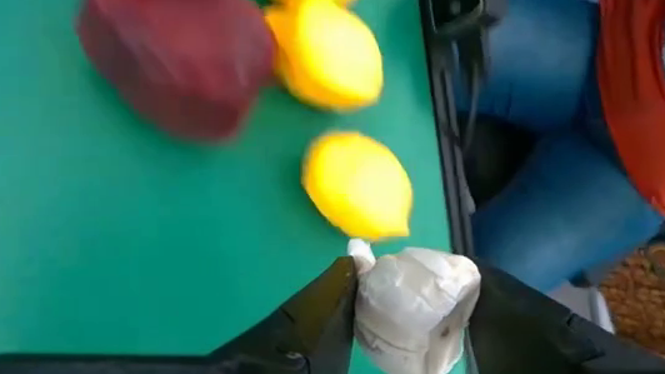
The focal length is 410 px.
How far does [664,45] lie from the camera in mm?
478

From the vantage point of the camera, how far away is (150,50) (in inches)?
5.91

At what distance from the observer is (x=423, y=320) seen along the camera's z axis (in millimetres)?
86

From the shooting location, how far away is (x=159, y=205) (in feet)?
0.638

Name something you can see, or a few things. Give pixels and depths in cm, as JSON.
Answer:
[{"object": "white garlic bulb", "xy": [415, 312], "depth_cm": 8.7}]

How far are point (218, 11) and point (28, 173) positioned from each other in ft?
0.330

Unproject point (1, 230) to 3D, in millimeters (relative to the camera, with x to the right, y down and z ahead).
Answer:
(-128, 17, 164)

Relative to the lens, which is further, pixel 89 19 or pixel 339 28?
pixel 339 28

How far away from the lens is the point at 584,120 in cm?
59.5

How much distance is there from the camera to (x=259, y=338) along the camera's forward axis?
0.062 meters

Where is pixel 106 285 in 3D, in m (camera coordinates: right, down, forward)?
(-0.097, 0.043, 0.180)

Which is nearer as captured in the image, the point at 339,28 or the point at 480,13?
the point at 339,28

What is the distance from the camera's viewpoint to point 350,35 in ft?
0.690

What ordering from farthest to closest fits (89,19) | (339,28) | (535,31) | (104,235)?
(535,31) → (339,28) → (104,235) → (89,19)

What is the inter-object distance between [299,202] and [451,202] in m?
0.127

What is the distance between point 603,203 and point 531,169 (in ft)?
0.364

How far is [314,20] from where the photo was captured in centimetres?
20.6

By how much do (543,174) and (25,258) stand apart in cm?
61.6
